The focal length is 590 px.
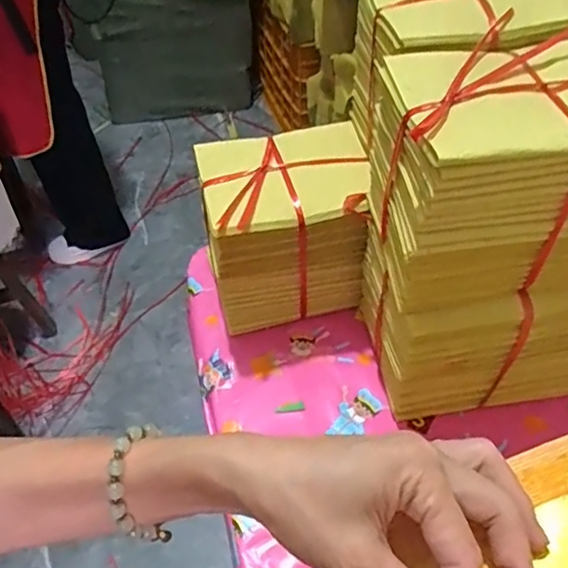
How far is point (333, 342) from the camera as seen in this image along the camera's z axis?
0.566m

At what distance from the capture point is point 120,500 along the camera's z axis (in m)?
0.283

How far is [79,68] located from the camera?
1925 millimetres

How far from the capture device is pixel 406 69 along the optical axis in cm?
38.7

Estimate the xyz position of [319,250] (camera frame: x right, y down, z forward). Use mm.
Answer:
(31, -29, 506)

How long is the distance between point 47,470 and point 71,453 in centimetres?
1.4

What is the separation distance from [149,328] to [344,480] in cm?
129.6

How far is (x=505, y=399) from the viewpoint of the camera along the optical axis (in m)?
0.507

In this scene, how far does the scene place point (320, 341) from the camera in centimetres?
56.3

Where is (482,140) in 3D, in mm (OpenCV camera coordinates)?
(110, -80, 326)

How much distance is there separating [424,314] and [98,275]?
4.396 ft

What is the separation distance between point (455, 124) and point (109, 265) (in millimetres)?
1413

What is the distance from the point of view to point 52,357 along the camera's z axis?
1.449 m

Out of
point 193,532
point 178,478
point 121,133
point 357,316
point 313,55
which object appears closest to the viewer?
point 178,478

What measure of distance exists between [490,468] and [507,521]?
0.091 feet

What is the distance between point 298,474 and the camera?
0.254 metres

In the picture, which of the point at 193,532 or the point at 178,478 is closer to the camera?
the point at 178,478

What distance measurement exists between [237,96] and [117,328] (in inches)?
39.04

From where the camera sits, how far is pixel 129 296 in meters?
1.553

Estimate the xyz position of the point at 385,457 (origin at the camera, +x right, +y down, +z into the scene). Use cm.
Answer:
(4.3, 7.4, 25.2)

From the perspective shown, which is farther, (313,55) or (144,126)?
(144,126)

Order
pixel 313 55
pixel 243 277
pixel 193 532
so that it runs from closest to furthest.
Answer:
pixel 243 277 → pixel 193 532 → pixel 313 55

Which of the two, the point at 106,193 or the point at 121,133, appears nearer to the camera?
the point at 106,193
